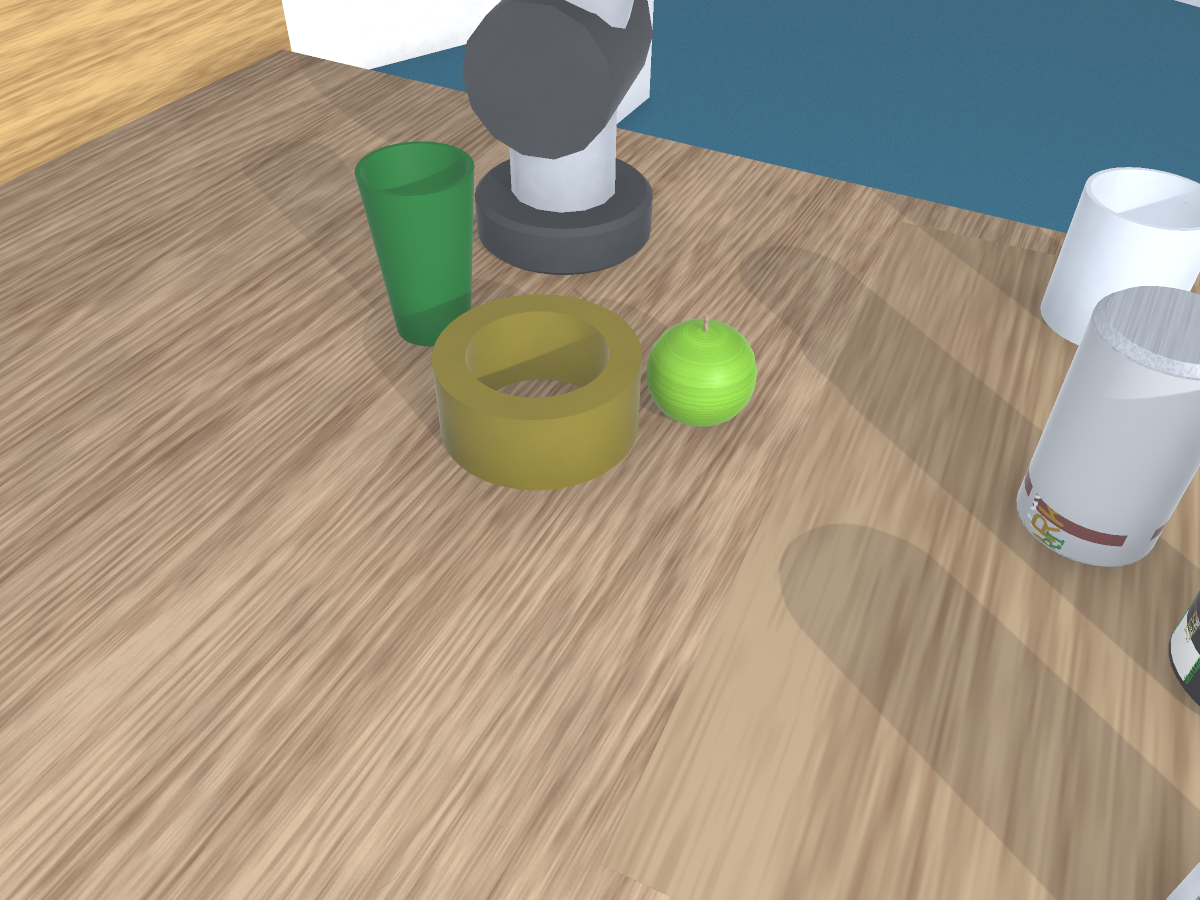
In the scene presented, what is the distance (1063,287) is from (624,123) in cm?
186.4

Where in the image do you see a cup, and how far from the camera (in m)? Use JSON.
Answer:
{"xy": [421, 232], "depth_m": 0.546}

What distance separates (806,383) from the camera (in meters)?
0.584

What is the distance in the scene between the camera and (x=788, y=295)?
2.142ft

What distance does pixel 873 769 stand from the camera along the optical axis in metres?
0.398

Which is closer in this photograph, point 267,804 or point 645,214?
point 267,804

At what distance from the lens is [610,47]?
1.891 feet

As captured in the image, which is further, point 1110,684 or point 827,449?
point 827,449

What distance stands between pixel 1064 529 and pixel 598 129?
0.344 m

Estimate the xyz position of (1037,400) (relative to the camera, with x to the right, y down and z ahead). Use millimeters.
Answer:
(253, -29, 574)

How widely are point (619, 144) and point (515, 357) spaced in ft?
1.062

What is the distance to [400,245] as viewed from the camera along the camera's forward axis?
553 mm

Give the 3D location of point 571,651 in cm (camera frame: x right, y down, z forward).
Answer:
(-1.3, 8.9, 44.0)

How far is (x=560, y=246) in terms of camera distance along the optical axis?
649 millimetres

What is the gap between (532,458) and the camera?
500 mm

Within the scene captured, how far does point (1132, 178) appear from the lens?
0.608 m

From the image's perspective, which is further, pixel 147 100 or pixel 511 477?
pixel 147 100

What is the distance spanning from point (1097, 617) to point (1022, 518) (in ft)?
0.198
